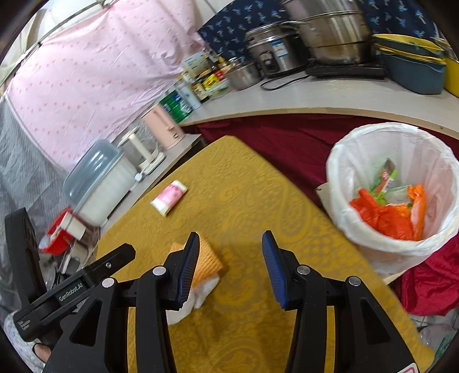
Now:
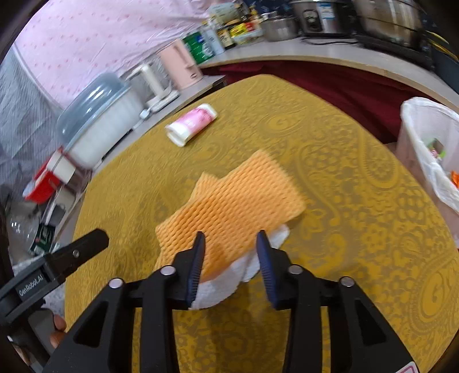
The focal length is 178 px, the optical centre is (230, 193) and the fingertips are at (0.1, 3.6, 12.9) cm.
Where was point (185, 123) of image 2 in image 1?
[163, 200]
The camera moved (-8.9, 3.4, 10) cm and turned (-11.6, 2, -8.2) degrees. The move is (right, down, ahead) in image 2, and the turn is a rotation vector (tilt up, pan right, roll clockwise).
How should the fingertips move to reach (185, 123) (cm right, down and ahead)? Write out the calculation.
Match in image 1: (163, 200)
Lens distortion: too large to triangulate
Depth by eye ≈ 28.5 cm
Right of the camera ≈ -7.8 cm
Down from the camera ≈ -12.0 cm
From the fingertips = (right, down, depth) - fingertips = (-7.8, -12.0, 28.5) - (0.1, 3.6, 12.9) = (-7.9, -15.6, 15.6) cm
Between the fingers? no
